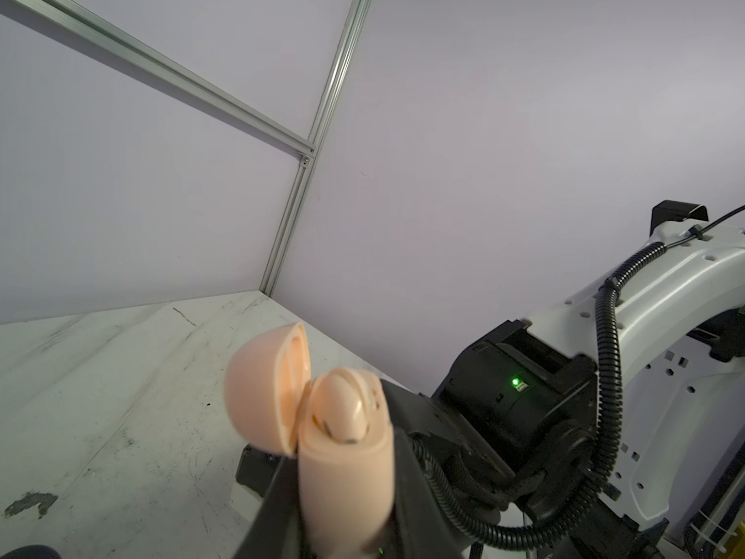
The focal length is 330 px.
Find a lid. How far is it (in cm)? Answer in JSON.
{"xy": [269, 366], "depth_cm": 7.7}
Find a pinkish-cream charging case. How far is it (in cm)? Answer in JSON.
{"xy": [321, 422], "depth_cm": 7.3}
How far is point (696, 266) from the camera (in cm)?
23.2
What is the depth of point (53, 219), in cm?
46.7
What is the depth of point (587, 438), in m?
0.176
